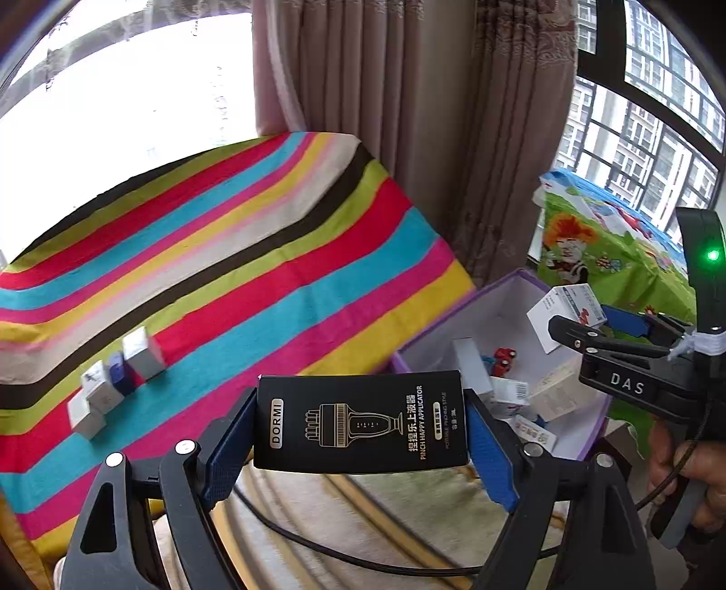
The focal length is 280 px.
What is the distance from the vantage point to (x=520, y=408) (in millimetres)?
331

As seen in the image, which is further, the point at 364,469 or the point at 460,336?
the point at 460,336

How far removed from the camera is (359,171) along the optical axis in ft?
1.461

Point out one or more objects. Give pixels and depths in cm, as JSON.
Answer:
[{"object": "black DORMI box", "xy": [361, 420], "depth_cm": 9.7}, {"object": "beige striped cushion", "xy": [318, 504], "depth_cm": 13.4}]

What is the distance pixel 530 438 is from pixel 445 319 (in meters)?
0.215

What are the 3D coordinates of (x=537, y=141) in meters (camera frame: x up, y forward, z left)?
(0.513, 0.587, -0.532)

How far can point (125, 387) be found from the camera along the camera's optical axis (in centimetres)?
23.5

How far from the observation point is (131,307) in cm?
33.6

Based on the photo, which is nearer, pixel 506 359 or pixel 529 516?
pixel 529 516

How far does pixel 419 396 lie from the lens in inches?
3.92

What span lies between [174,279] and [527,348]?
61.2 centimetres

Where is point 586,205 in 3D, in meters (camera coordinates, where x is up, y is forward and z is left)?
(0.262, 0.467, -0.548)

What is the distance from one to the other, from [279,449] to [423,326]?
0.861 ft

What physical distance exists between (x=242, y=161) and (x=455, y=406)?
67.5 centimetres

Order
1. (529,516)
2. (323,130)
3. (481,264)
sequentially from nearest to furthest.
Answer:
1. (529,516)
2. (323,130)
3. (481,264)

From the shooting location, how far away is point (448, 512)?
11.7 cm

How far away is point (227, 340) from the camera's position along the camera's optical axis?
305mm

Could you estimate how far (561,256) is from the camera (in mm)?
482
